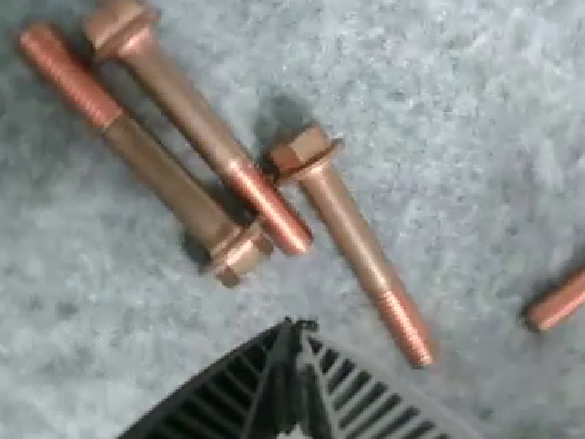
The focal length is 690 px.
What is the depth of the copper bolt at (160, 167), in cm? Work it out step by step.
True size ≈ 7.3 cm
Edges: (32, 25), (251, 268)
Apparent size = √((251 - 32)² + (268 - 25)²) = 327 px
Distance = focal length · true size / apparent size = 690 · 7.3 / 327 = 15.4 cm
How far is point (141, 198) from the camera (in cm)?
16.7
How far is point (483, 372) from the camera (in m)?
0.20
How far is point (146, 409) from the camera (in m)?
0.17
